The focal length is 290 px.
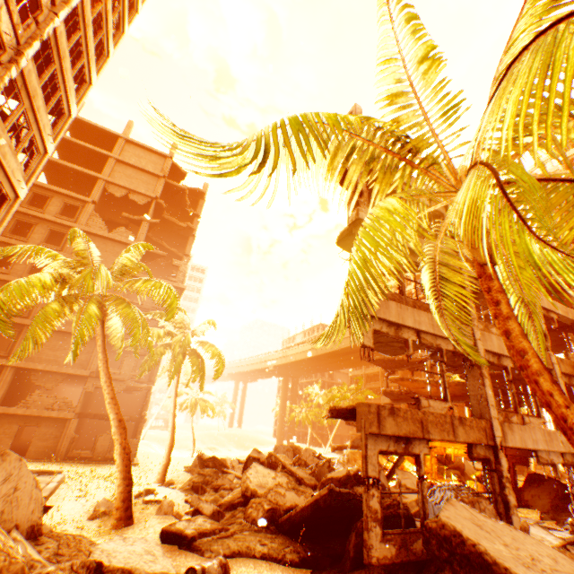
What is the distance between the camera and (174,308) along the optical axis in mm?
11500

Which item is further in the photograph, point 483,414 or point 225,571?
point 483,414

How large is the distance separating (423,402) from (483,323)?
4956 mm

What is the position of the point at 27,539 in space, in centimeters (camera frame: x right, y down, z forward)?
(-564, 549, 624)

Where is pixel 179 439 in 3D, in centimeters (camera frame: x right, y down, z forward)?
(-2124, 3013, 5688)

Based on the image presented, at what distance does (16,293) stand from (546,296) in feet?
44.2

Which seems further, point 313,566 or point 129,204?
point 129,204

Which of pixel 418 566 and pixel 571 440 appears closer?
pixel 571 440

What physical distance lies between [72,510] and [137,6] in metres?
30.7

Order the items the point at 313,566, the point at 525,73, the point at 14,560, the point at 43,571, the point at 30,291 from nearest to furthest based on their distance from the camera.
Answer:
the point at 525,73
the point at 14,560
the point at 43,571
the point at 313,566
the point at 30,291

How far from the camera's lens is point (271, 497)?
401 inches

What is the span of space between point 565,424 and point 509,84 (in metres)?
3.14

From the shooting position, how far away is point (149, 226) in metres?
30.5

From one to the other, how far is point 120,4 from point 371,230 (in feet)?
84.8

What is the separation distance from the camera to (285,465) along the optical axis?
12227mm

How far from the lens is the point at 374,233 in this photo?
10.1ft

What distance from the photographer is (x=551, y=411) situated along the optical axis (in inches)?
115

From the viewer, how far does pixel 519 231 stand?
5.65 feet

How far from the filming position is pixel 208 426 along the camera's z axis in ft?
255

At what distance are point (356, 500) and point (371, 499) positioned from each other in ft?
6.95

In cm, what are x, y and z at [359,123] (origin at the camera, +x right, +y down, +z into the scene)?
(78, -177, 311)

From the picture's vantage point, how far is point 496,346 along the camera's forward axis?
10469 millimetres

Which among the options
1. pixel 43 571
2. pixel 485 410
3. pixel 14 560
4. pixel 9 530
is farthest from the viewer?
pixel 485 410
